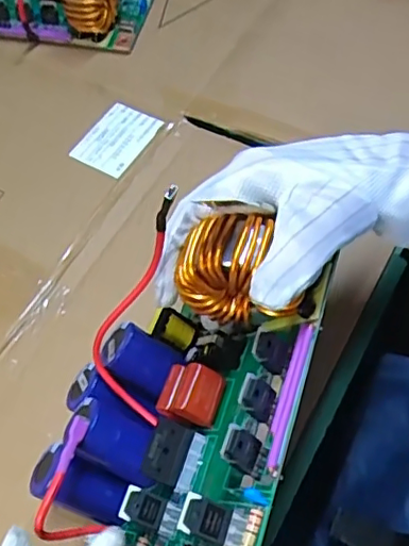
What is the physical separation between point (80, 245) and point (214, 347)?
168 mm

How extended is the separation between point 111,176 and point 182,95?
9.2 centimetres

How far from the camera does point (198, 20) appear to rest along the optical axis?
563 millimetres

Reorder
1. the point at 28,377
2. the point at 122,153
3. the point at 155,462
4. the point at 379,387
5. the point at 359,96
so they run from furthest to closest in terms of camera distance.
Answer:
the point at 359,96
the point at 379,387
the point at 122,153
the point at 28,377
the point at 155,462

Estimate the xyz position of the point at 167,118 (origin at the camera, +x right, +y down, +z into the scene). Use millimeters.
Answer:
(-32, -130, 512)

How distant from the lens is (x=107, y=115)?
509 millimetres

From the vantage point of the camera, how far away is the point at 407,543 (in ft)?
1.384

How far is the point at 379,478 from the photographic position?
1.602ft

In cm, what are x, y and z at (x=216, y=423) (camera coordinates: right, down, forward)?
(0.6, 7.7, 30.9)

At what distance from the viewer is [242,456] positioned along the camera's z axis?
0.817 feet

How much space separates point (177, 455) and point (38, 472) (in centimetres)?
7.8

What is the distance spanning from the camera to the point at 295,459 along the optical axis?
370mm

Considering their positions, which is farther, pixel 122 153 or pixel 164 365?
pixel 122 153

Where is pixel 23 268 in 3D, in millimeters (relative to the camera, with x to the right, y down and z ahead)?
(-133, -3, 438)

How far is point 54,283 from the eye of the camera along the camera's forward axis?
430 mm

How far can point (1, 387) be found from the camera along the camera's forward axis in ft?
1.288

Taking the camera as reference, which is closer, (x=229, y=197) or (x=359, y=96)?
(x=229, y=197)

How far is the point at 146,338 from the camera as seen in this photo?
336 millimetres

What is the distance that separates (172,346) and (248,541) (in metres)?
0.138

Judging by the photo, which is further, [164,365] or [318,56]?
[318,56]

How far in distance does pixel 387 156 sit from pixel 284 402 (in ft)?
0.451

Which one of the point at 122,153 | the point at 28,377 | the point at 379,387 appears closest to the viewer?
the point at 28,377

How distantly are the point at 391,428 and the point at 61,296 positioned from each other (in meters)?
0.303
